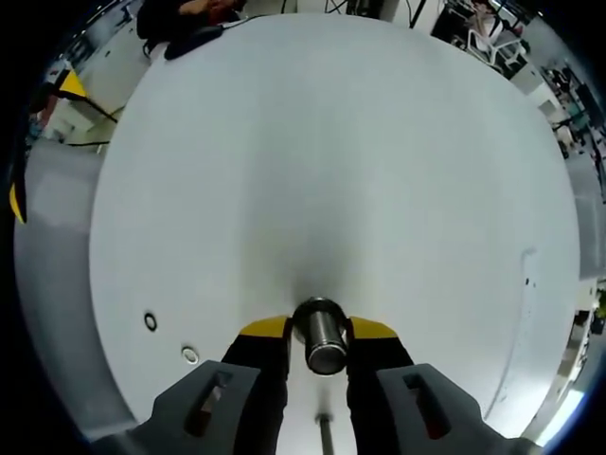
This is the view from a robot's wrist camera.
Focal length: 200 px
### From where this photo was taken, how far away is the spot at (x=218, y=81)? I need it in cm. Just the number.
16.8

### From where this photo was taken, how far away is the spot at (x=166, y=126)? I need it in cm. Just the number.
16.0

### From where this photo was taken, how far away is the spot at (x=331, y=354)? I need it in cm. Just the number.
7.4

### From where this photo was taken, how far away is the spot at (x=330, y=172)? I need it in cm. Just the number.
15.5

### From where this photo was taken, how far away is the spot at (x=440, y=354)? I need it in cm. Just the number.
13.6

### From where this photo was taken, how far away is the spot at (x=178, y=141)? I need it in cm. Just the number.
15.7

